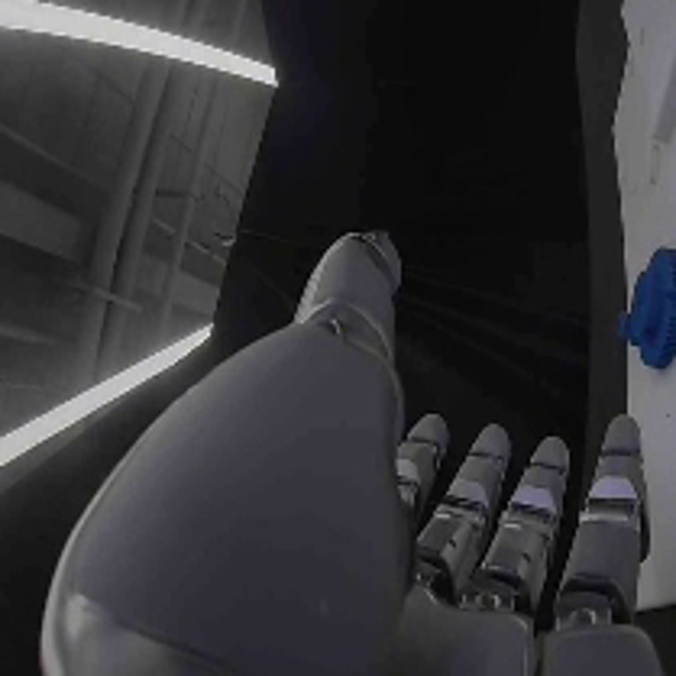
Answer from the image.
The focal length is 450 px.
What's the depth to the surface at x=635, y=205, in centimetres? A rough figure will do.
30 centimetres
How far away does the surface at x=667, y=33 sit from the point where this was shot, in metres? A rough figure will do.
0.20 metres
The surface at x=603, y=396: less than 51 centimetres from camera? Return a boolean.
True
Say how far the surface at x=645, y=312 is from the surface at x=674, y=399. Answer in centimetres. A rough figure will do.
4 centimetres
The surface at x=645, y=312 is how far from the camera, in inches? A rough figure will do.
9 inches
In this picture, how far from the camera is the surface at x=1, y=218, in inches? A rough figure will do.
70 inches
